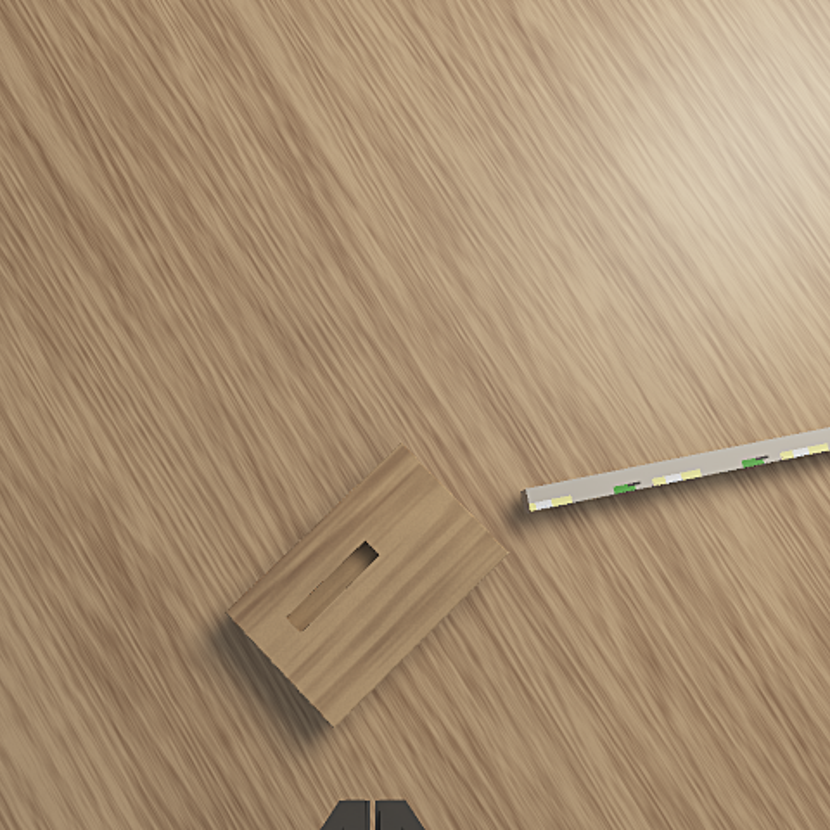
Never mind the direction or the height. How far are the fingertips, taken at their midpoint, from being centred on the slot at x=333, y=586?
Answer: 3.7 centimeters.
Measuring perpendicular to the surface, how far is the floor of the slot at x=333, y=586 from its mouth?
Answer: 0.7 centimeters.
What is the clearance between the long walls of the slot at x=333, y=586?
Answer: 0.8 centimeters.
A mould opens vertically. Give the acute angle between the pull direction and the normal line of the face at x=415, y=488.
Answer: 0 deg.
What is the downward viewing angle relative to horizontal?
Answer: 81 deg.
